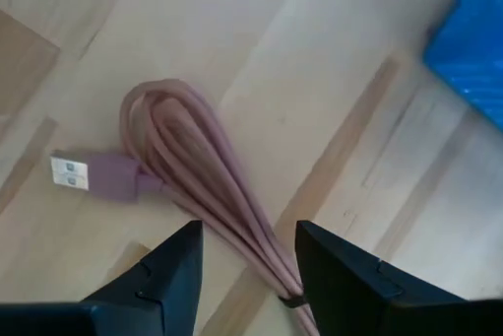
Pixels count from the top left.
The left/right gap between the gripper fingers and the blue basket at (478, 53) measures 7 cm to the right.
In the camera picture, the vertical way to aim at the blue basket at (478, 53) is up.
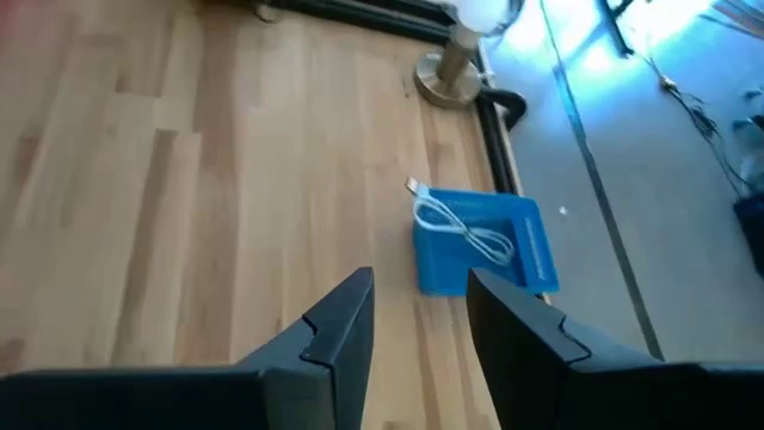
The left/right gap between the gripper fingers and the blue basket at (503, 213) measures 13 cm to the right.
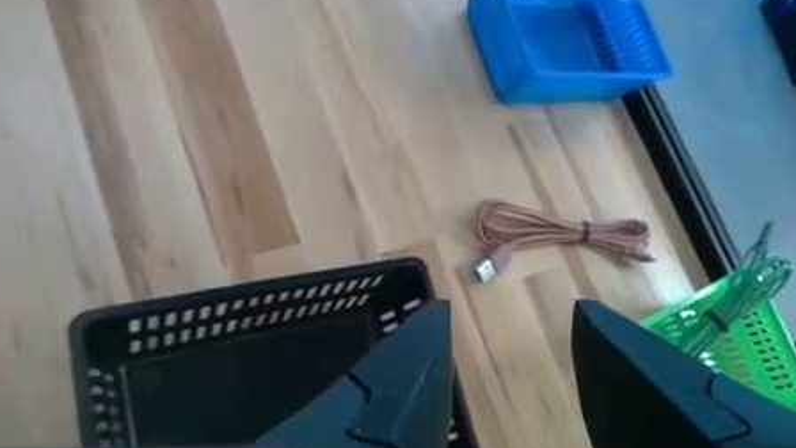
The left/right gap between the gripper fingers and the black basket at (183, 356) measures 15 cm to the left.
